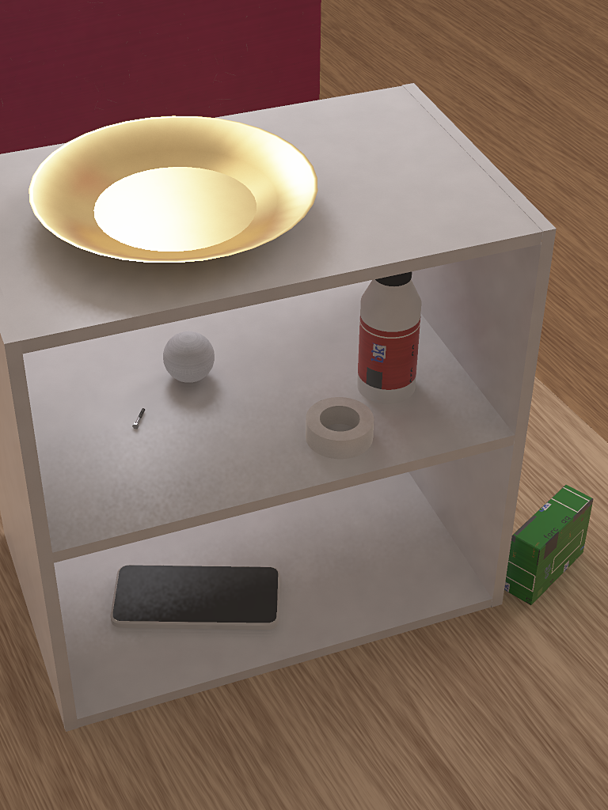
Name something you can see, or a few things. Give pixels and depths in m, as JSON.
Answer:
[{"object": "box", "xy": [548, 544], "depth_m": 1.210}, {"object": "bottle", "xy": [389, 339], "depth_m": 1.103}]

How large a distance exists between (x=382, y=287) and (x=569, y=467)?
1.299 feet

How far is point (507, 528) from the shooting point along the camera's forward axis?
1183 mm

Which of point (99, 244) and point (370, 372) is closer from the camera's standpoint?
point (99, 244)

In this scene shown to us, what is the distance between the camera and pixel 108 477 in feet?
3.519

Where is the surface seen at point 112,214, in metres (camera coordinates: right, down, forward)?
(-0.137, -0.137, 1.000)

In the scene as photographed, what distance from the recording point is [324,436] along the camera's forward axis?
1.083m

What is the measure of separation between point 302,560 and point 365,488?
11.5 centimetres

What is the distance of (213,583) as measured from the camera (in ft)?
4.058

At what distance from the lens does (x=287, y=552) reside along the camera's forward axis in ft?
4.197

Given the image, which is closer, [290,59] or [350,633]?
[350,633]

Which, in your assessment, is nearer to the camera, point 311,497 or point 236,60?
point 311,497

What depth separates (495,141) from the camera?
3.252 m

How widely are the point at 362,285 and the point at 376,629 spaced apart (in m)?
0.312

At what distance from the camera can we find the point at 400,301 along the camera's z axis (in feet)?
3.571

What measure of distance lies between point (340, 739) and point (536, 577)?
231mm

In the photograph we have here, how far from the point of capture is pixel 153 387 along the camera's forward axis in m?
1.159

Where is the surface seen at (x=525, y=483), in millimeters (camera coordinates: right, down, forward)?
(218, 78, 1370)
